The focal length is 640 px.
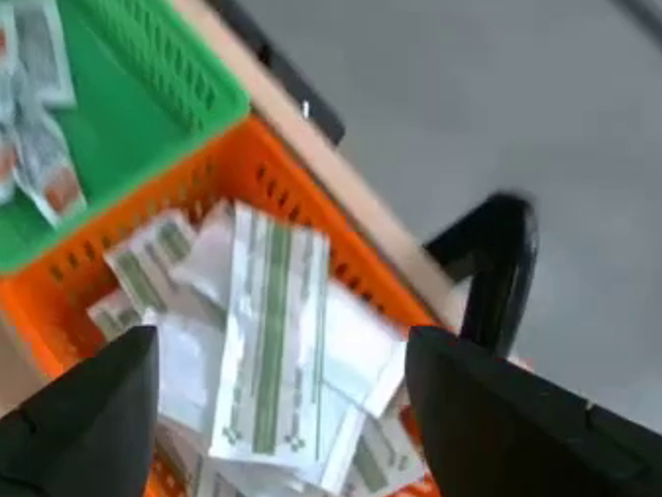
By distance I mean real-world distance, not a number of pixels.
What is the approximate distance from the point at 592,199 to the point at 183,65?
4.149ft

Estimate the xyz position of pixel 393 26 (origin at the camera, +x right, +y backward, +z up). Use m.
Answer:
(0.129, -1.390, 0.475)

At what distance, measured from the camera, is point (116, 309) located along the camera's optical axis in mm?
223

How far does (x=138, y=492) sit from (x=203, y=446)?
12.2cm

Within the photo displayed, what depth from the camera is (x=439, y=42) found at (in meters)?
1.406

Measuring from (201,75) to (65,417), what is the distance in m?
0.201

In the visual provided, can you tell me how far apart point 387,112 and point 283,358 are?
1.155m

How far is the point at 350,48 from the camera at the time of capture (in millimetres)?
1345

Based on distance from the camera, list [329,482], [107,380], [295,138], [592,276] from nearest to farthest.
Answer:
[107,380] < [329,482] < [295,138] < [592,276]

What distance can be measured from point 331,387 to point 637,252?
129.8 centimetres

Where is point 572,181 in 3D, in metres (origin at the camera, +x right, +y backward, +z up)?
(0.481, -1.378, 0.137)

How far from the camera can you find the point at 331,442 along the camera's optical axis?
0.681 feet

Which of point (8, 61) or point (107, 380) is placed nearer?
point (107, 380)

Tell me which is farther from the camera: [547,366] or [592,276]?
[592,276]

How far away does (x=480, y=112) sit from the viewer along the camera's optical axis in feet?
4.508

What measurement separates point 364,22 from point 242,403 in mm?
1285

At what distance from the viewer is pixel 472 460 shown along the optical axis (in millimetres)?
87

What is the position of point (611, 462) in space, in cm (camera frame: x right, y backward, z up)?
(2.7, -6.6, -2.1)

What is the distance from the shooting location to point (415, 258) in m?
0.299

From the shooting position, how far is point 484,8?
1.465 meters

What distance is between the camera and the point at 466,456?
8.8 cm

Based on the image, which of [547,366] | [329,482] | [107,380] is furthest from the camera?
[547,366]

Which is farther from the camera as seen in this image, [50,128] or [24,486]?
[50,128]
